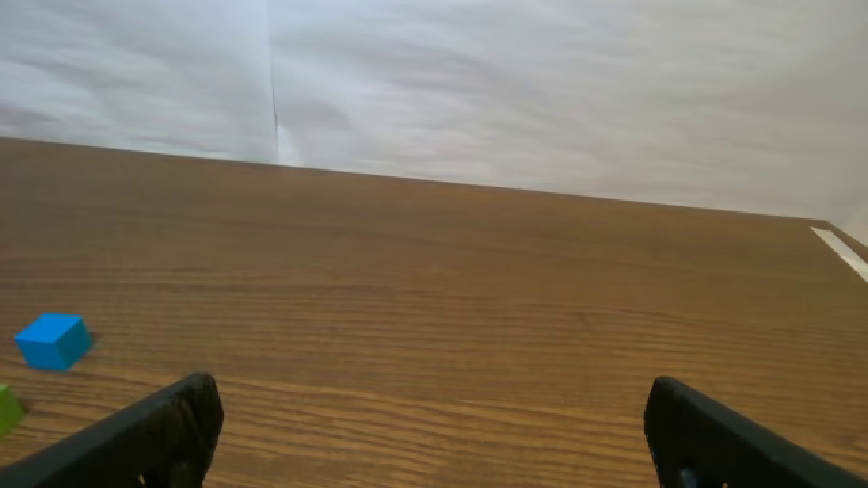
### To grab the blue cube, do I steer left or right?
Left.

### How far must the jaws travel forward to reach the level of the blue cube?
About 15 cm.

